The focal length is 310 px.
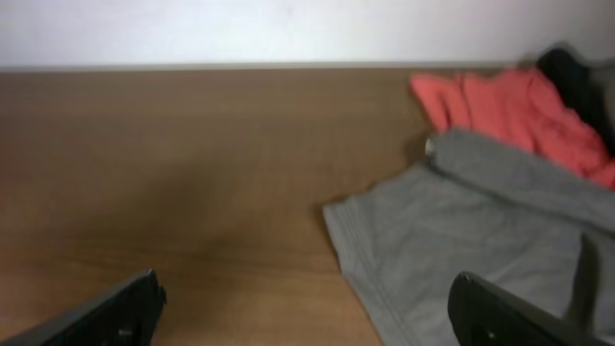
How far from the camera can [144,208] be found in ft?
1.299

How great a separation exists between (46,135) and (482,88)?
0.694 metres

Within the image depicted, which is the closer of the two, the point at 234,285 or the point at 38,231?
the point at 234,285

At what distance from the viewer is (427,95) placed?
48.7cm

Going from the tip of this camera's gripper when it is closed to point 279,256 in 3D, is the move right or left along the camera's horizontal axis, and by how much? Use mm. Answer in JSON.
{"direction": "left", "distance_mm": 28}

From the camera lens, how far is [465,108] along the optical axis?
18.01 inches

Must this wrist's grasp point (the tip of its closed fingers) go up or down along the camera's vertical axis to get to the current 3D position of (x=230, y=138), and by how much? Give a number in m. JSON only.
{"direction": "up", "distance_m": 0.085}

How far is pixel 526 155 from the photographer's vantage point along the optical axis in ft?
1.162

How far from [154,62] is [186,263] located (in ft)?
1.491

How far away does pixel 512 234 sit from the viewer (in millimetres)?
328

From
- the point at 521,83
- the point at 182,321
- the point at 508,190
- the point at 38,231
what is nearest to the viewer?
the point at 182,321

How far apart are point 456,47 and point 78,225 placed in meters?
0.646

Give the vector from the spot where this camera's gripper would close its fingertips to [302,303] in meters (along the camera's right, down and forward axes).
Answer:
(-0.002, 0.095, 0.214)

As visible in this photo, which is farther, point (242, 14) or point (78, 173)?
point (242, 14)

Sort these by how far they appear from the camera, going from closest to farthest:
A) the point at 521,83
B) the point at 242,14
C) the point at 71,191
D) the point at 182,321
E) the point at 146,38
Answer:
the point at 182,321, the point at 71,191, the point at 521,83, the point at 242,14, the point at 146,38

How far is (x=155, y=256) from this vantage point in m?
0.351

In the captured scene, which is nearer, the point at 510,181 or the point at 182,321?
the point at 182,321

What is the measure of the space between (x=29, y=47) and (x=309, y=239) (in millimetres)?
686

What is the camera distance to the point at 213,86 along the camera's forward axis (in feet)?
1.858

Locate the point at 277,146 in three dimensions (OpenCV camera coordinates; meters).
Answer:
(-0.040, -0.037, 0.455)

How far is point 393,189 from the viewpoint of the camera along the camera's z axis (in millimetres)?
392

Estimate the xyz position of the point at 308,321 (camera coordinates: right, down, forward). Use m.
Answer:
(0.004, 0.142, 0.297)

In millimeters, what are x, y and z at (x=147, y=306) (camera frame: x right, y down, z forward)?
(-44, 38, 87)

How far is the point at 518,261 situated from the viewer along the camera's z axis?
0.309m

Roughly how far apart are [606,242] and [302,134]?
366 millimetres

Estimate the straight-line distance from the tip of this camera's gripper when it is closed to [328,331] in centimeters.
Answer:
22.8

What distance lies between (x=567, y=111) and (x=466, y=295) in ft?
1.547
